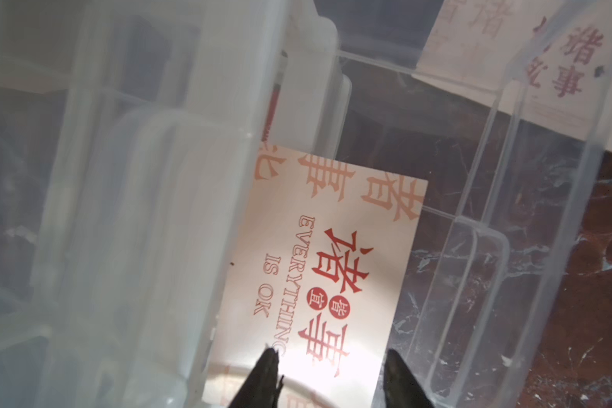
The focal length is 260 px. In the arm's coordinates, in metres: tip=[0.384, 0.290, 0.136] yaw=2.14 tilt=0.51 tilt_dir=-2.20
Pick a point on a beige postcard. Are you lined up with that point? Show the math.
Beige postcard: pixel (326, 282)
Spot straight below the gripper: (347, 313)
Gap right in the image ≈ -0.011 m
Gap up in the image ≈ 0.014 m
Image right, in the arm's axes = (cos(yaw), sin(yaw)) = (cos(2.14), sin(2.14)) = (-0.539, 0.842)
Image up, in the arm's axes = (-sin(yaw), cos(yaw)) = (-0.842, -0.539)
Move = gap right × image right + gap up × image up = -0.011 × (-0.539, 0.842) + 0.014 × (-0.842, -0.539) = (-0.006, -0.017) m
New position = tip + move = (0.384, 0.290) + (-0.006, -0.017) = (0.378, 0.273) m
Distance to move = √((-0.006)² + (-0.017)²) = 0.018 m
Lined up (within 0.02 m)? 0.018 < 0.02, so yes
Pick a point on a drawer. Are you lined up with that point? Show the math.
Drawer: pixel (548, 226)
Spot straight below the gripper: (347, 313)
Gap right in the image ≈ 0.138 m
Gap up in the image ≈ 0.043 m
Image right, in the arm's axes = (cos(yaw), sin(yaw)) = (cos(2.14), sin(2.14)) = (-0.539, 0.842)
Image up, in the arm's axes = (-sin(yaw), cos(yaw)) = (-0.842, -0.539)
Move = gap right × image right + gap up × image up = 0.138 × (-0.539, 0.842) + 0.043 × (-0.842, -0.539) = (-0.111, 0.093) m
New position = tip + move = (0.384, 0.290) + (-0.111, 0.093) = (0.273, 0.383) m
Distance to move = √((-0.111)² + 0.093²) = 0.145 m
Lined up (within 0.02 m)? 0.145 ≥ 0.02, so no
